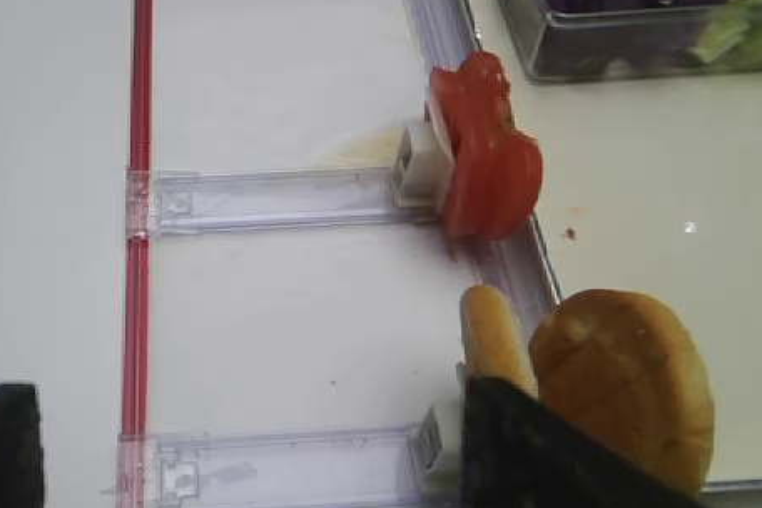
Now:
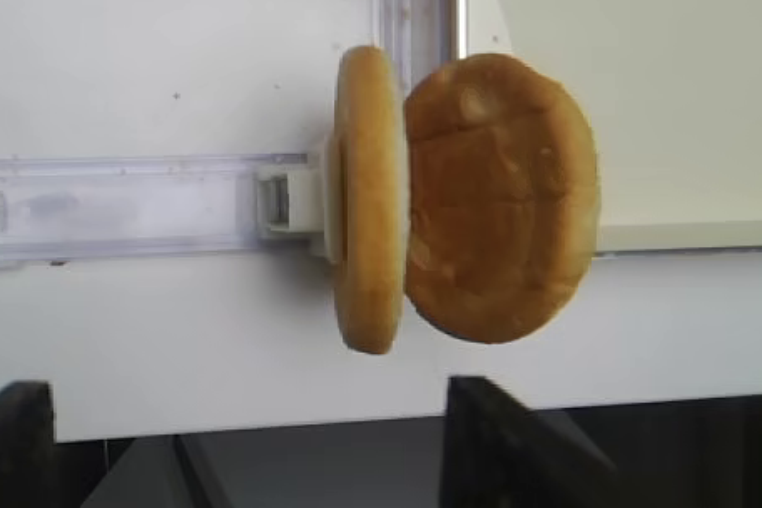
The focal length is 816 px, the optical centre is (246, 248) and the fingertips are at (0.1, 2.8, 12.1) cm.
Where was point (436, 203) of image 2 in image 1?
[572, 415]
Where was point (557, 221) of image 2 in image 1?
[670, 381]
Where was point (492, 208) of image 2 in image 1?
[615, 397]
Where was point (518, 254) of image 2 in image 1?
[648, 424]
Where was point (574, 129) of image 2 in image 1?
[658, 311]
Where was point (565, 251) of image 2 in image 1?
[686, 405]
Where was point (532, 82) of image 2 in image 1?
[615, 293]
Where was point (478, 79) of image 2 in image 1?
[575, 306]
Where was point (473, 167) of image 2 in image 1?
[591, 374]
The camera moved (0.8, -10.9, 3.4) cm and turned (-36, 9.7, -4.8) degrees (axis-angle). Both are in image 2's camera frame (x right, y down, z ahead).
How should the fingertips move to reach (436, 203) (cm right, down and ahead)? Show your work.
Same point in image 1: (572, 415)
Lens distortion: small
Without the rotation = (572, 415) rotated by (36, -9.7, 4.8) degrees = (440, -95)
Parallax in y = -95 − 203 = -298 px
Pixels from centre = -95 − 248 = -343 px
Depth = (focal length × move down − pixels from centre × move ahead) / parallax = (816 × (-10.9) − (-343) × 3.4) / (-298) = (-8894.4 − (-1166.2)) / (-298) = -7728.2 / (-298) = 25.9 cm
Right of the camera = (x − centre x) × depth / focal length = (436 − 246) × 25.9 / 816 = 6.0 cm
Down from the camera = (y − centre y) × depth / focal length = (203 − 248) × 25.9 / 816 = -1.4 cm
Offset = (right, down, depth) − fingertips = (6.0, -1.4, 25.9) − (0.1, 2.8, 12.1) = (5.9, -4.2, 13.8) cm
Is that point where the fingertips would close? no
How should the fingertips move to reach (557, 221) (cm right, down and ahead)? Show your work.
Same point in image 1: (670, 381)
Lens distortion: small
Without the rotation = (670, 381) rotated by (36, -9.7, 4.8) degrees = (542, -121)
Parallax in y = -121 − 221 = -342 px
Pixels from centre = -121 − 248 = -369 px
Depth = (focal length × move down − pixels from centre × move ahead) / parallax = (816 × (-10.9) − (-369) × 3.4) / (-342) = (-8894.4 − (-1254.6)) / (-342) = -7639.8 / (-342) = 22.3 cm
Right of the camera = (x − centre x) × depth / focal length = (557 − 246) × 22.3 / 816 = 8.5 cm
Down from the camera = (y − centre y) × depth / focal length = (221 − 248) × 22.3 / 816 = -0.7 cm
Offset = (right, down, depth) − fingertips = (8.5, -0.7, 22.3) − (0.1, 2.8, 12.1) = (8.4, -3.5, 10.2) cm
Is that point where the fingertips would close? no
